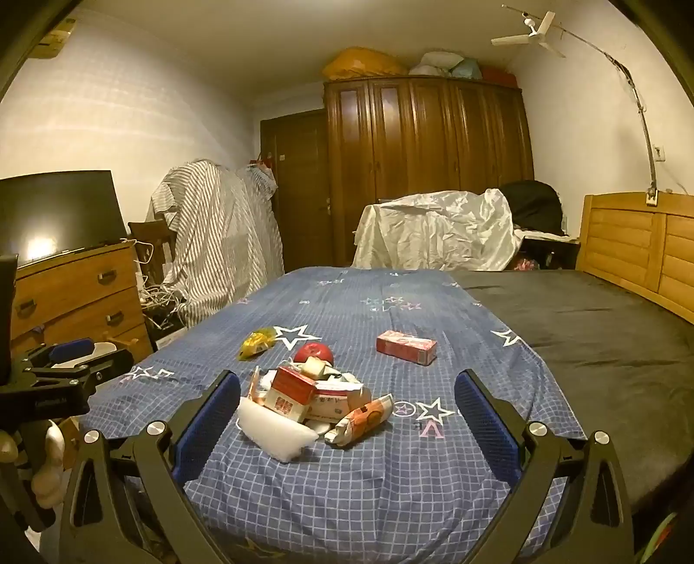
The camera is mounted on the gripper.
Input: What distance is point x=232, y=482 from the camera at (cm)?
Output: 22.7 centimetres
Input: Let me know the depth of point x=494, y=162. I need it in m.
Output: 1.811 metres
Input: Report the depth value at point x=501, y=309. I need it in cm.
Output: 76.3 centimetres
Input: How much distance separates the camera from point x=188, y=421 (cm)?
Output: 7.4 centimetres
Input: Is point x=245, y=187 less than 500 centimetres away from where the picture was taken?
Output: yes
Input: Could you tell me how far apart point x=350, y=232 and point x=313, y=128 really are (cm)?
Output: 133.7 centimetres
